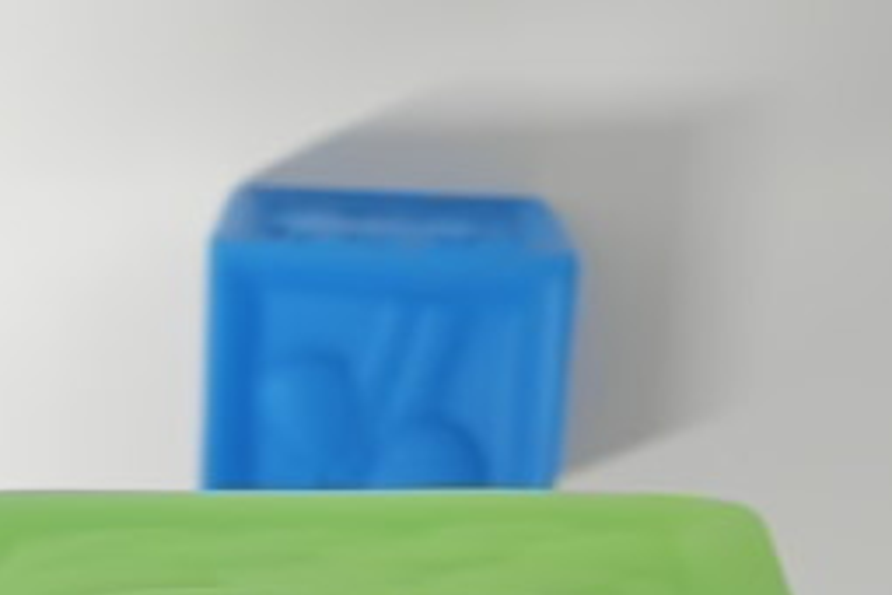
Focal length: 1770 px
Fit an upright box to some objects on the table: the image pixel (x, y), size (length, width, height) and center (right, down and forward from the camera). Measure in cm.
- blue block: [362, 341]; [5.1, 3.9, 5.1]; [-0.9, 0.4, 28.0] cm

